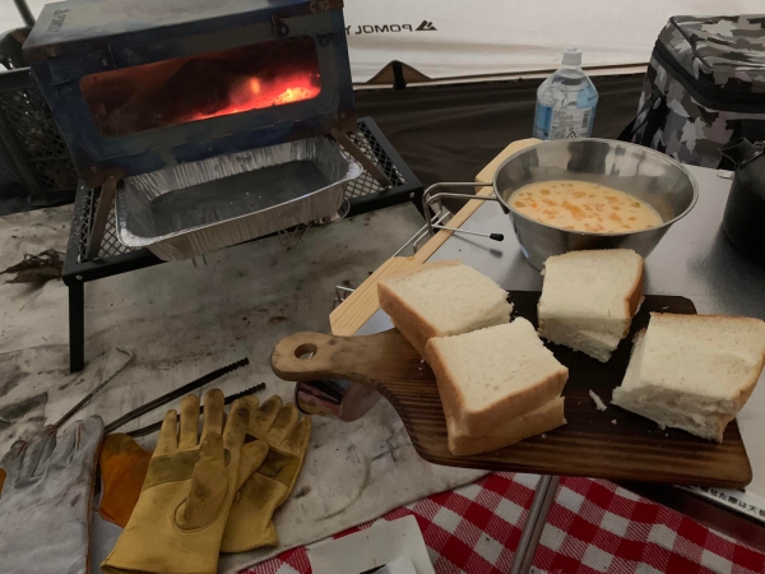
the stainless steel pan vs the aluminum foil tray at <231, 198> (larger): the aluminum foil tray
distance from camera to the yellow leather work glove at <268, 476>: 78 cm
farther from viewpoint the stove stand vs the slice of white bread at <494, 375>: the stove stand
